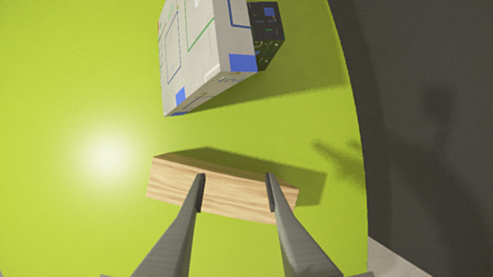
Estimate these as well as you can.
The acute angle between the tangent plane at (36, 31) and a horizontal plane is 0 deg.
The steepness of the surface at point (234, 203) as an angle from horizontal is 0 deg.
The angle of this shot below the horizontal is 84 deg.
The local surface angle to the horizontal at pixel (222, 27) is 24 deg.
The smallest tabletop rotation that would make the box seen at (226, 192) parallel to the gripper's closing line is 13 deg.
